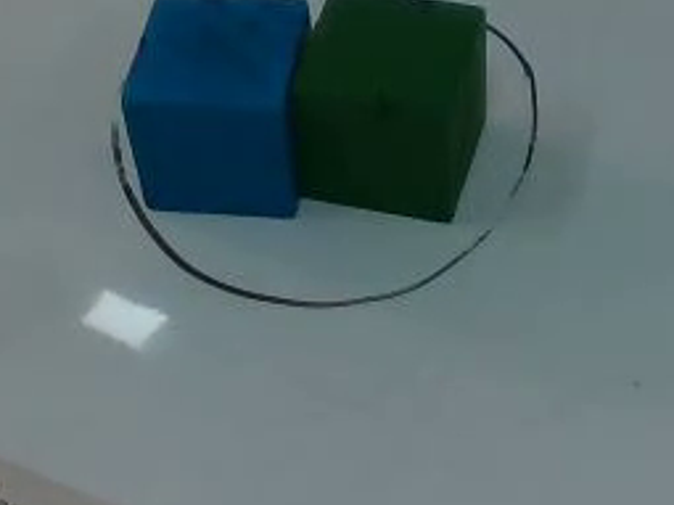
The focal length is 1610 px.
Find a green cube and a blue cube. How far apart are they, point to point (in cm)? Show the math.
Green cube: at (387, 88), depth: about 46.6 cm
Blue cube: at (207, 93), depth: about 47.0 cm
Gap across the image: about 5.2 cm
Depth gap = 47.0 - 46.6 = 0.4 cm
Straight-line distance = sqrt(gap across the image^2 + depth gap^2) = sqrt(5.2^2 + 0.4^2) = 5.2 cm
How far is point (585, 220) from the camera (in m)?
0.50
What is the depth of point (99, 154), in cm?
52.9
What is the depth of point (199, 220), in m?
0.51
